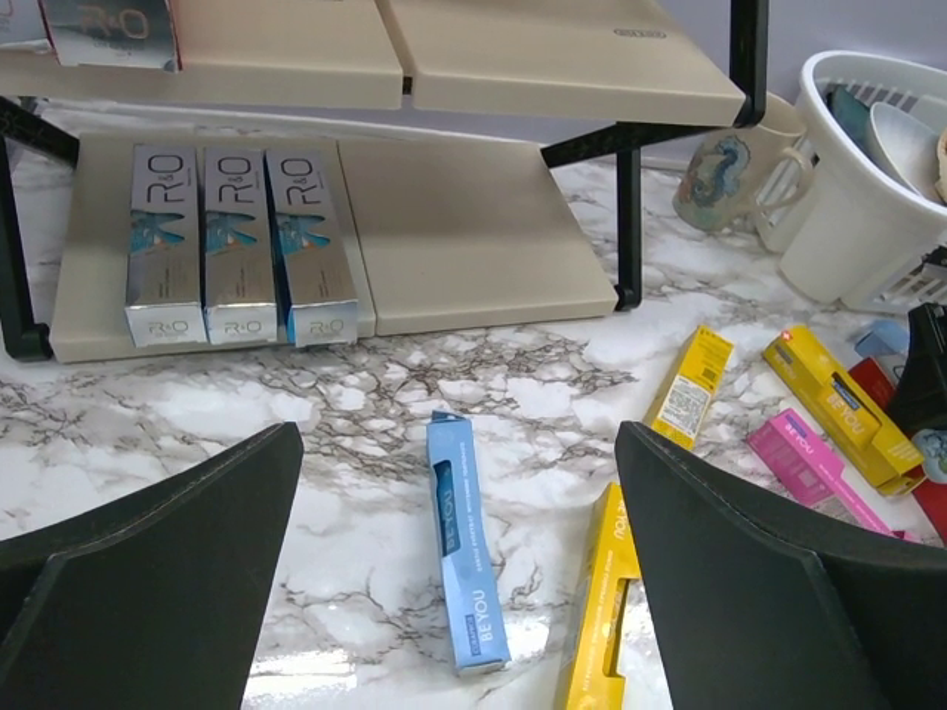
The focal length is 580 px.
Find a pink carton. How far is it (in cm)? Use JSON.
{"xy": [793, 451], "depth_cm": 47.7}
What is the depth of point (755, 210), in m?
0.666
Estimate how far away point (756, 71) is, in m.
0.398
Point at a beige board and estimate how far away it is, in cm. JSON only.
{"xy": [471, 237], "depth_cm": 55.7}
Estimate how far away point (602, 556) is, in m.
0.382
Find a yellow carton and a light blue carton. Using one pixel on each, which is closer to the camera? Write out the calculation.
Yellow carton: pixel (817, 377), depth ≈ 53.8 cm
Light blue carton: pixel (475, 613), depth ≈ 34.2 cm
Comparison: 34.2 < 53.8
Closer: light blue carton
